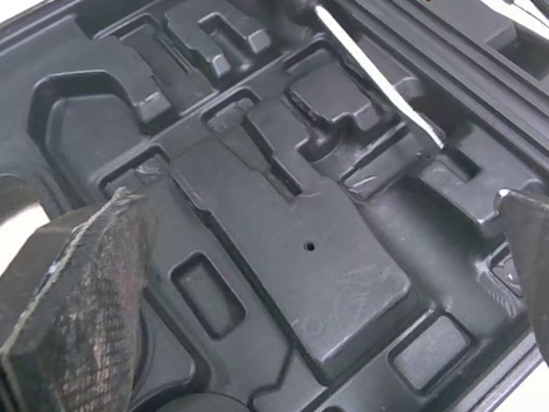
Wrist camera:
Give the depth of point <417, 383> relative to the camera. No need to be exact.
Estimated at 15 cm.
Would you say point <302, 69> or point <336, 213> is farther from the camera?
point <302, 69>
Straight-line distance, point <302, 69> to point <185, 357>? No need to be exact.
Around 12 cm.
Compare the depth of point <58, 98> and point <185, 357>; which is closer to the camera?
Closer: point <185, 357>
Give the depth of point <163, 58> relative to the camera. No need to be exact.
Estimated at 22 cm.
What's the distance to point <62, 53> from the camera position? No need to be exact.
I'd estimate 21 cm.
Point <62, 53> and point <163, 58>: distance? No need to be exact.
4 cm or so.
